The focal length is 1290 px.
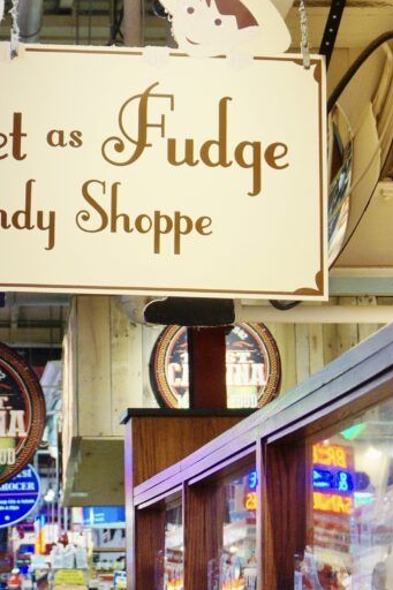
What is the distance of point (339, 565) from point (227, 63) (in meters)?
1.50

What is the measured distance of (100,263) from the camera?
3328 millimetres

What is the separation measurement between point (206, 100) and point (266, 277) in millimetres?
512

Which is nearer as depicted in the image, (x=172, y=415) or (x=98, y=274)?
(x=98, y=274)

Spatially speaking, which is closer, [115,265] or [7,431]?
[115,265]

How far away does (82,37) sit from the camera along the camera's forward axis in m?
9.74

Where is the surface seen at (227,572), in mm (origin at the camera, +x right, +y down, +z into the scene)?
(85, 769, 3629)

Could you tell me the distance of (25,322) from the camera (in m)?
18.3

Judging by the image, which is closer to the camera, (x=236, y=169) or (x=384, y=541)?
(x=384, y=541)

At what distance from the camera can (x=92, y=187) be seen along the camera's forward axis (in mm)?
3381

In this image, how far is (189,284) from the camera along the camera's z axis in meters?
3.32

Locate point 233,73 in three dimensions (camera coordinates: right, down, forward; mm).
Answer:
(100, -600, 3493)

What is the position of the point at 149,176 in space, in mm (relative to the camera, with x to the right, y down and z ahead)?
(-124, -311, 3390)

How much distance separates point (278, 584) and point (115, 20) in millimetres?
6039

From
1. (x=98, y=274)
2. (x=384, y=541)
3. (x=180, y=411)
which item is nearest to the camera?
(x=384, y=541)

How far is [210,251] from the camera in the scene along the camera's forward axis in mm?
3361

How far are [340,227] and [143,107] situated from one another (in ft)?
4.97

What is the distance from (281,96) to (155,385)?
3.60 metres

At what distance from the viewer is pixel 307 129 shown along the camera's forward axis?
3486 millimetres

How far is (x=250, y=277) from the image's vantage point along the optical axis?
335 centimetres

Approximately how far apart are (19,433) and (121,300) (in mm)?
1128

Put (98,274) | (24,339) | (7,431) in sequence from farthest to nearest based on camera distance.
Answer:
(24,339), (7,431), (98,274)

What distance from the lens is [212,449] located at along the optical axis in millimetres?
3641
